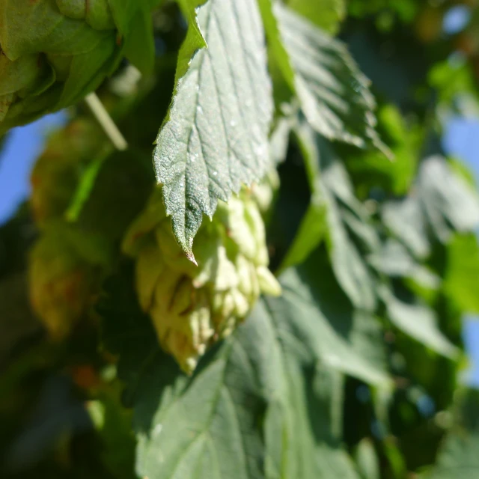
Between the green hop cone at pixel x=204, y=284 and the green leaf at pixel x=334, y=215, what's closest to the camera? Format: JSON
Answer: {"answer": "green hop cone"}
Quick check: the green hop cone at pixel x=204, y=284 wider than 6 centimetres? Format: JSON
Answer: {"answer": false}
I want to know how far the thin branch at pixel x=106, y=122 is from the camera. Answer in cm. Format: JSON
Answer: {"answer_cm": 21.5}
